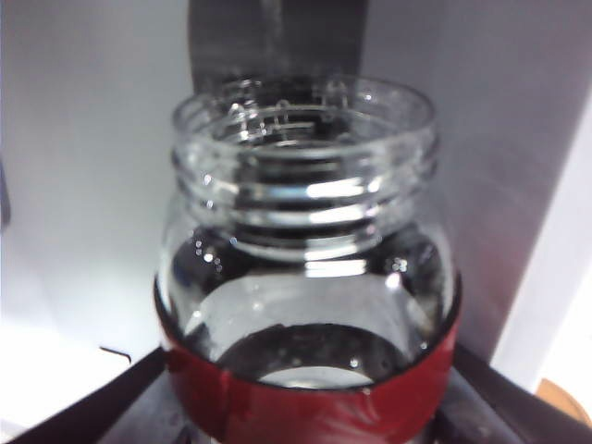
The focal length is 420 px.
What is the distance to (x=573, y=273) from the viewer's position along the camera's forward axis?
0.10 meters

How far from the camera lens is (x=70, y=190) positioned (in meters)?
0.16

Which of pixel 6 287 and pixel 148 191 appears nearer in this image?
pixel 148 191

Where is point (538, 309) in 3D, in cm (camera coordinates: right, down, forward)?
(6.1, 2.3, 10.8)

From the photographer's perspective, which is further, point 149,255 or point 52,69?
point 149,255

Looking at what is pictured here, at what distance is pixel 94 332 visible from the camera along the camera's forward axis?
0.23m

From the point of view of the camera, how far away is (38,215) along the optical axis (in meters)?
0.18

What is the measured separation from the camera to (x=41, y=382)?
9.31 inches

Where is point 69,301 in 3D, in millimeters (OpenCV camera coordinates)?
(-121, 42, 220)

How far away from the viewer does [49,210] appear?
176 mm

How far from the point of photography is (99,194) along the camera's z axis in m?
0.16

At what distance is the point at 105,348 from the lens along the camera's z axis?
0.24 metres

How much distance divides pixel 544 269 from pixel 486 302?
0.02 m

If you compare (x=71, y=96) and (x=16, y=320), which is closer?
(x=71, y=96)

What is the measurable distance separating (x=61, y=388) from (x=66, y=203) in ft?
0.41

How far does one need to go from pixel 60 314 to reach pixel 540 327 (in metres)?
0.23

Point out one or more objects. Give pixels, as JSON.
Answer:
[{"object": "gray-black baffle", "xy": [278, 38]}, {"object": "bottle", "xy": [305, 232]}]

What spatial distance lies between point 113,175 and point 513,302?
136 millimetres
